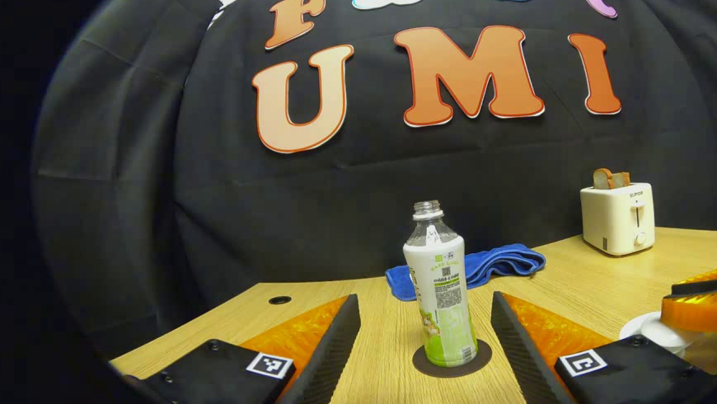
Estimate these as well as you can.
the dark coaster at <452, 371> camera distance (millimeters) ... 213
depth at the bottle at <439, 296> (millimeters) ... 211
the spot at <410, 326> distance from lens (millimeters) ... 348
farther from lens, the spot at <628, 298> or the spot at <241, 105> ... spot at <241, 105>
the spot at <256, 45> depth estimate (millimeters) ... 710
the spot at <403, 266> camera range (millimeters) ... 588
